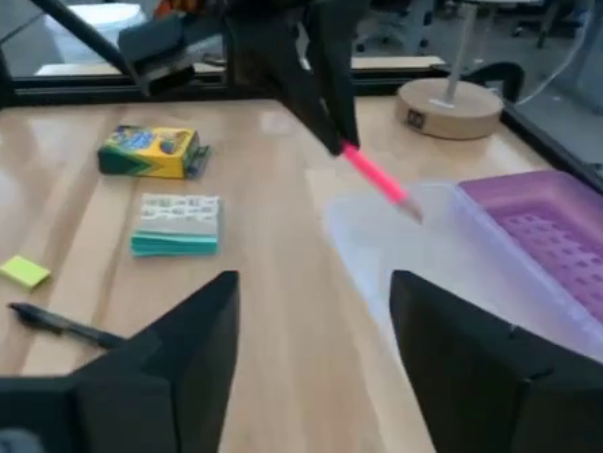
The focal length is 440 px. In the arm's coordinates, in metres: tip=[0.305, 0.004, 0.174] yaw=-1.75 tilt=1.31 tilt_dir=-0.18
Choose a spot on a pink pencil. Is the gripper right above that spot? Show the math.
Pink pencil: pixel (376, 176)
Spot straight below the gripper: below the image
Error right in the image: about 0.038 m
Error up in the image: about 0.100 m
Image right, in the arm's axes = (cos(yaw), sin(yaw)) = (cos(-1.75), sin(-1.75)) = (-0.178, -0.984)
Image up, in the arm's axes = (-sin(yaw), cos(yaw)) = (0.984, -0.178)
Move = error right * image right + error up * image up = 0.038 * (-0.178, -0.984) + 0.100 * (0.984, -0.178) = (0.092, -0.055) m
Target = tip + move = (0.305, 0.004) + (0.092, -0.055) = (0.397, -0.051) m
Length of the move = sqrt(0.092^2 + (-0.055)^2) = 0.107 m
Lined up (within 0.02 m)? 0.107 >= 0.02, so no
